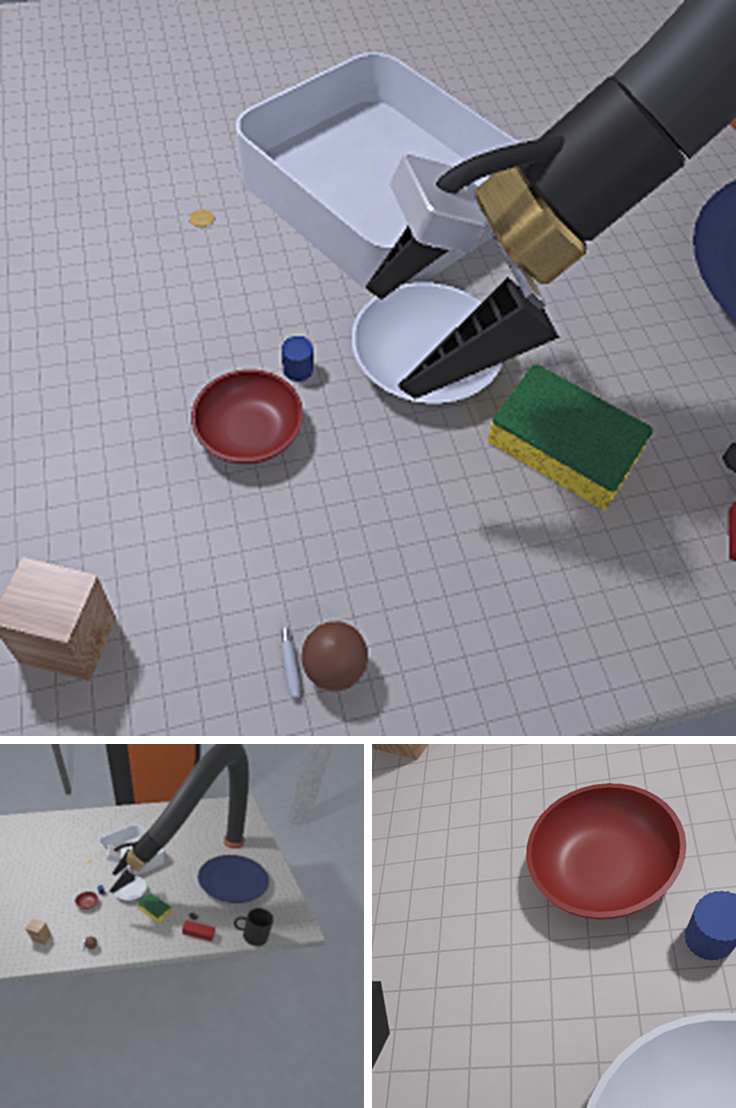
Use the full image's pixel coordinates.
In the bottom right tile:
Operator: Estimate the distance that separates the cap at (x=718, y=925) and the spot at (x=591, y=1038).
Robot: 81 mm
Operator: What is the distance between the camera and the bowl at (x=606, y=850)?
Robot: 231 mm
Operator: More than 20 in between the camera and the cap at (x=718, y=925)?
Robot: No
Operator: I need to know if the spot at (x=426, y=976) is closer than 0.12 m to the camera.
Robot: No
